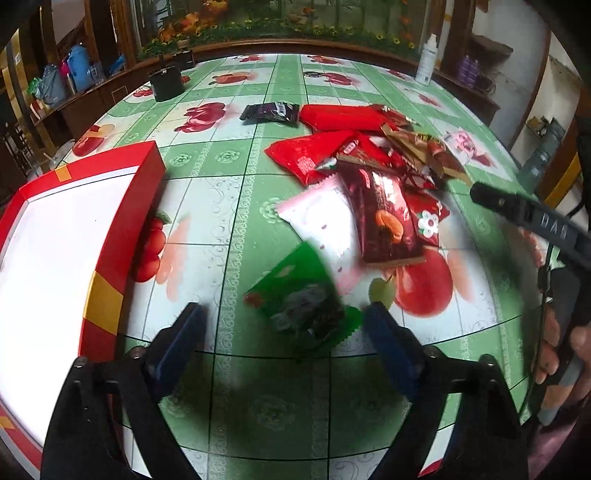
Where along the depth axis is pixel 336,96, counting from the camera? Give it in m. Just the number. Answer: 0.293
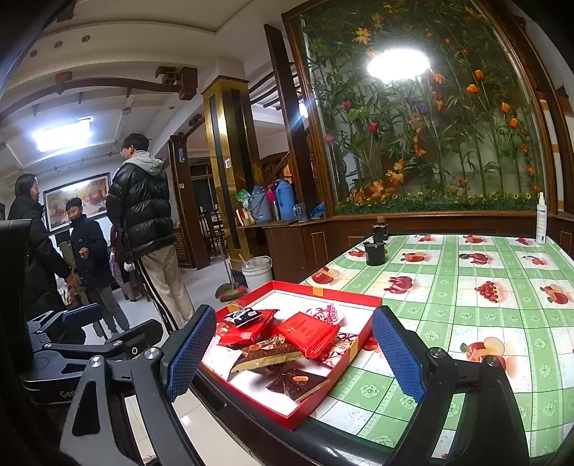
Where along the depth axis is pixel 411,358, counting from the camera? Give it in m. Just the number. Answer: 0.073
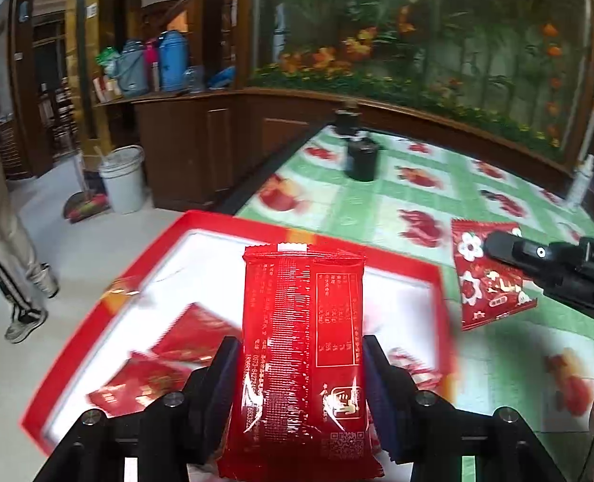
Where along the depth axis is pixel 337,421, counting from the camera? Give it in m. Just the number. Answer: 0.090
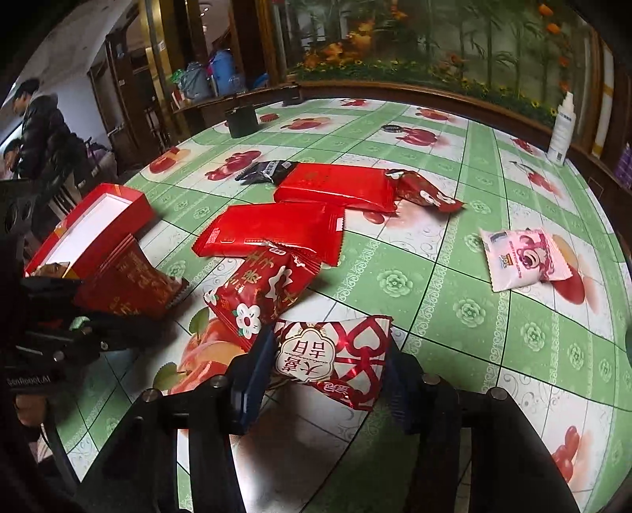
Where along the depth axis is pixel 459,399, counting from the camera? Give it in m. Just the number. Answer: 0.065
